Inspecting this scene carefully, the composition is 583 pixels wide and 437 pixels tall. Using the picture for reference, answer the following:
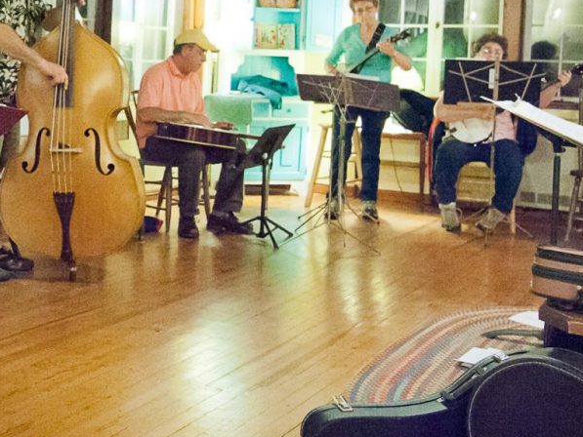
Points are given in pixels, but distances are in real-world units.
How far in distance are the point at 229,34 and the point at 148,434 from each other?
6.06 m

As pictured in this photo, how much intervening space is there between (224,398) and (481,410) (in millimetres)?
962

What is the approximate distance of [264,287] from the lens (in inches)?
201

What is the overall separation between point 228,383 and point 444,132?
14.8 ft

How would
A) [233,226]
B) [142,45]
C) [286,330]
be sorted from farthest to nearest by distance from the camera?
1. [142,45]
2. [233,226]
3. [286,330]

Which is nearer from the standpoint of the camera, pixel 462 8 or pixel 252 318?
pixel 252 318

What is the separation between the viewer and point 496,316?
4.80 m

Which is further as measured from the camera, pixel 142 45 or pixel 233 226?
pixel 142 45

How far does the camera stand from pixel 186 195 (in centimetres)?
633

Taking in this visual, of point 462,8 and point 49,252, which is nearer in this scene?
point 49,252

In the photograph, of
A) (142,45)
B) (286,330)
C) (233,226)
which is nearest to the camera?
(286,330)

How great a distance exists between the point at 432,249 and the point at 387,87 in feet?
3.15

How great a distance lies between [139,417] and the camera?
123 inches

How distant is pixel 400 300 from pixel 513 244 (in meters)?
2.17

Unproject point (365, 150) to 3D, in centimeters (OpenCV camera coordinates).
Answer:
(47, -45, 760)

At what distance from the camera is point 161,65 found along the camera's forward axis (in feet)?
20.2

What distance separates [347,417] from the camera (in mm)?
2769

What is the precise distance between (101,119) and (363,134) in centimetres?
334

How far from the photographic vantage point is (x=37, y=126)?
4376 mm

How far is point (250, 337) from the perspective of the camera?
417 cm

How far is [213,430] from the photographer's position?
309 centimetres

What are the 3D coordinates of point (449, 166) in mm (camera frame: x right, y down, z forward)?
(981, -343, 7498)

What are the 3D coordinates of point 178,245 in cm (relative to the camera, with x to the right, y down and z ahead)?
(-62, 15, 606)
